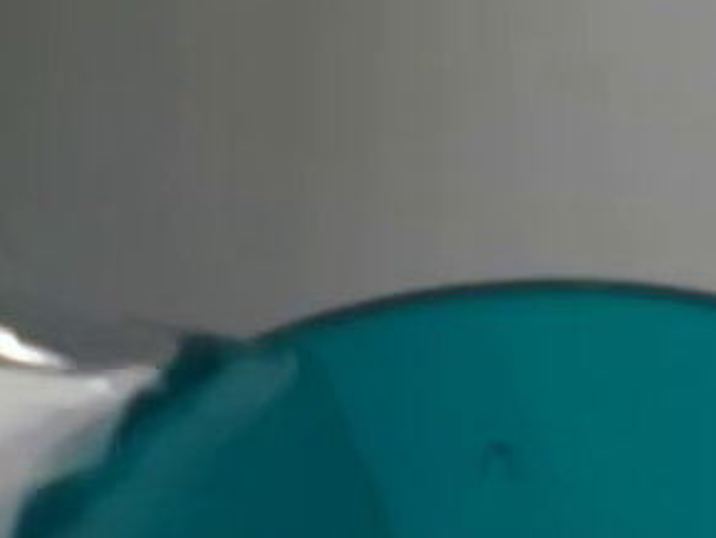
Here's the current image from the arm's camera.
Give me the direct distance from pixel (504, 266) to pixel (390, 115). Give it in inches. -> 2
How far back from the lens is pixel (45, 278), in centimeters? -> 37
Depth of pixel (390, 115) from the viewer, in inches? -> 14
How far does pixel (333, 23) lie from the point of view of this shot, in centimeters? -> 38
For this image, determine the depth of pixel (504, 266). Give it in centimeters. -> 34
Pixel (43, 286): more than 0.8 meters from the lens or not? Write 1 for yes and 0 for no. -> 0
